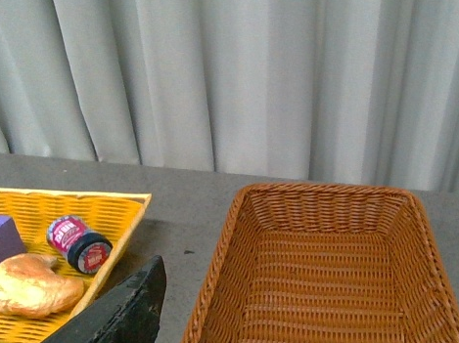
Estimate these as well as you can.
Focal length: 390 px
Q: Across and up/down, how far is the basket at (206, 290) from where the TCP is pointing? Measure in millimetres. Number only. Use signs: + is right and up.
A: -85, -211
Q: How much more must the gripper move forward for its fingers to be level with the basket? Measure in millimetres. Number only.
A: 194
